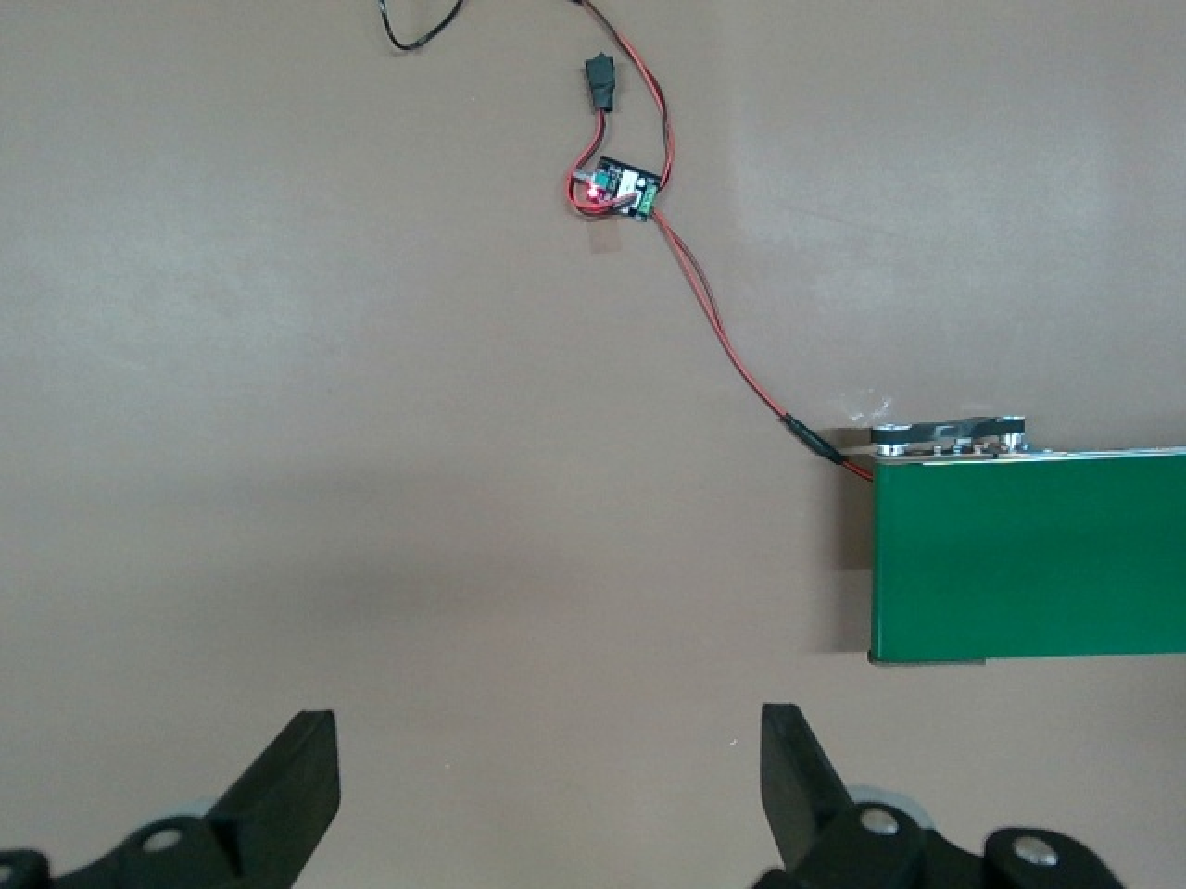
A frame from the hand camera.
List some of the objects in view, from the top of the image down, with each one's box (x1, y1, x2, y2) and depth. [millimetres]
black wire connector: [586, 52, 615, 113]; 524 mm
small circuit board: [589, 156, 660, 222]; 540 mm
black wire connector: [780, 413, 847, 465]; 571 mm
green battery pack: [871, 441, 1186, 663]; 512 mm

